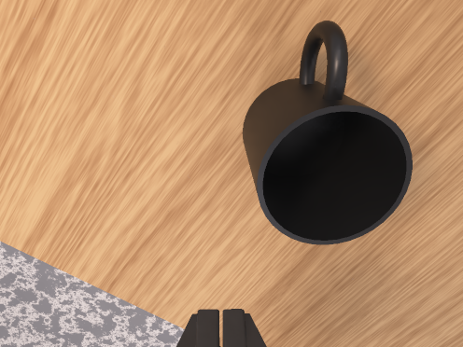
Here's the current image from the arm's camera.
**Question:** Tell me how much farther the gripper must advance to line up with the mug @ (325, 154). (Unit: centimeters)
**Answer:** 15.5 cm

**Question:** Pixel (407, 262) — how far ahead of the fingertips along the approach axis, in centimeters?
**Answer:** 16.1 cm

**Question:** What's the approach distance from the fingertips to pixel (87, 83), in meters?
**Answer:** 0.156 m

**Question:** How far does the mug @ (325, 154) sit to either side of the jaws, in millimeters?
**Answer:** right: 82 mm

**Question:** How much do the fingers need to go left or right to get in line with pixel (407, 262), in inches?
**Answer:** right: 6.9 in

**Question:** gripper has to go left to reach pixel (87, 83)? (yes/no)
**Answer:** yes

